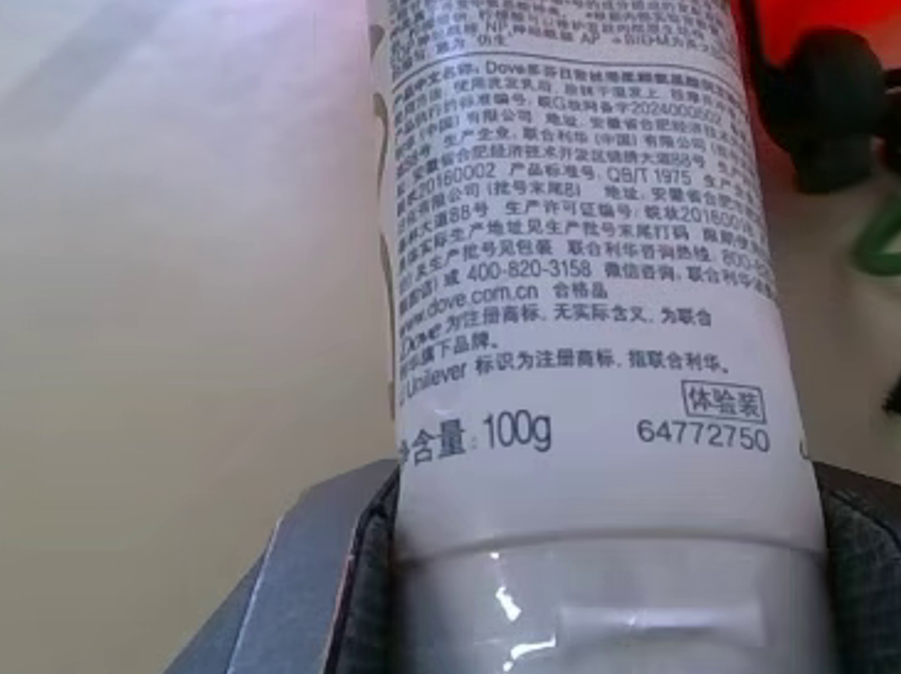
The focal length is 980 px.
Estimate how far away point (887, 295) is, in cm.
12.8
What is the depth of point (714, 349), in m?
0.085
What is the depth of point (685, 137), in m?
0.097
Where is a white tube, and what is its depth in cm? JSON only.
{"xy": [615, 546], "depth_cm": 7.5}
